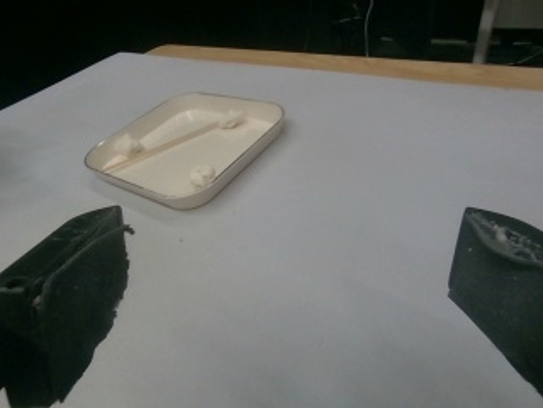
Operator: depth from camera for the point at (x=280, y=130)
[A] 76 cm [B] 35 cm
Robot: [B]
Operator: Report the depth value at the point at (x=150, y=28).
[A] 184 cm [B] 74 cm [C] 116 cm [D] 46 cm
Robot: [C]
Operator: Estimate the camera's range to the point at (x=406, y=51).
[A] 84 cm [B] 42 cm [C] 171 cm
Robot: [C]
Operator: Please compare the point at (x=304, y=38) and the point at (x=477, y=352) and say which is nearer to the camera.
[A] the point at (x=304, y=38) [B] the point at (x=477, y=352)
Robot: [B]
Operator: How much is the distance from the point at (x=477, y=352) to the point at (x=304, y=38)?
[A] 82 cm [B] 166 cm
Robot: [B]
